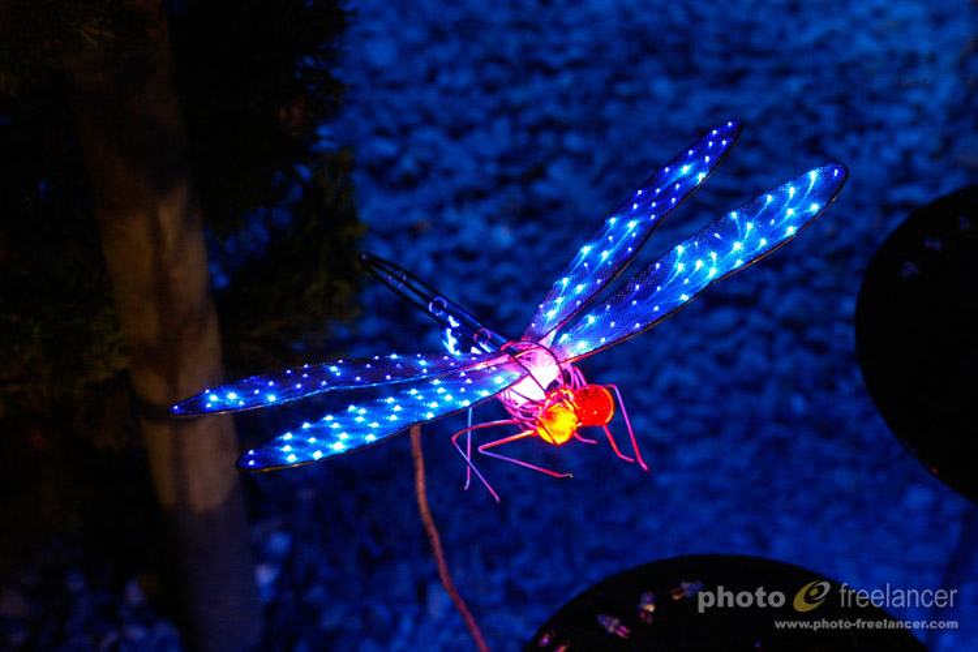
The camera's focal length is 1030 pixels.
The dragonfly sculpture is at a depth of 882 millimeters.
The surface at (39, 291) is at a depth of 1151 millimeters.
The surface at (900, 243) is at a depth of 1075 millimeters.
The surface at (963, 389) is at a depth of 1021 millimeters.
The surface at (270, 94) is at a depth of 1174 millimeters.
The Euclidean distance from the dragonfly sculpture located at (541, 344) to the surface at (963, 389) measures 448 millimeters.
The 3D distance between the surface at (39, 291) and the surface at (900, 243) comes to 934 millimeters.
